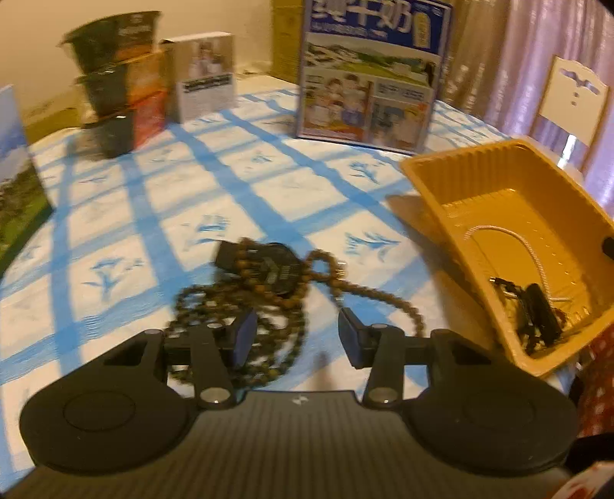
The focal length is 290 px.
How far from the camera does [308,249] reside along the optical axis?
0.893 ft

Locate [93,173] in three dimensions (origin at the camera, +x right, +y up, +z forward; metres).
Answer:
(-0.340, 0.115, 0.373)

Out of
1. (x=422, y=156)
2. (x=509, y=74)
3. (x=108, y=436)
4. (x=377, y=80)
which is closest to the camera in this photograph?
(x=108, y=436)

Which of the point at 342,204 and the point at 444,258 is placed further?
the point at 342,204

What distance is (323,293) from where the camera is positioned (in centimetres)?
23.5

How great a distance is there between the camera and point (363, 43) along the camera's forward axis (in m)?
0.345

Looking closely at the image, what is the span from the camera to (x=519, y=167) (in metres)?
0.299

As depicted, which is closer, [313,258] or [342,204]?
[313,258]

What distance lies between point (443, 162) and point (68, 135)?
0.772 metres

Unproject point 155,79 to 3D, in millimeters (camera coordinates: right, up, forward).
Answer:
(-274, 313, 432)

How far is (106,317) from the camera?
19.8cm

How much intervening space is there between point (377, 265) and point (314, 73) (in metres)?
0.316

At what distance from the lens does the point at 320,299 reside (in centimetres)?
23.1

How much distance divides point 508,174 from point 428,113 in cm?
16.8

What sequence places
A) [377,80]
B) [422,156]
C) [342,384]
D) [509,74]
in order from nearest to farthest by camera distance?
[342,384] < [422,156] < [377,80] < [509,74]

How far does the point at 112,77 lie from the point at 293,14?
629mm

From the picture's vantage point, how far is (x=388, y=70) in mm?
367

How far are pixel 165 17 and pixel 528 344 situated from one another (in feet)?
4.274

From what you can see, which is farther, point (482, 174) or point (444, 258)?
point (482, 174)

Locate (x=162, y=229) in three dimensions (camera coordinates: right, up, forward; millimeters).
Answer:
(-147, 15, 283)

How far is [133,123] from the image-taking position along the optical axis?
40.9 cm

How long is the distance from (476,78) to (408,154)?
148.1 cm

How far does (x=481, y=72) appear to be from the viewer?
4.044 ft
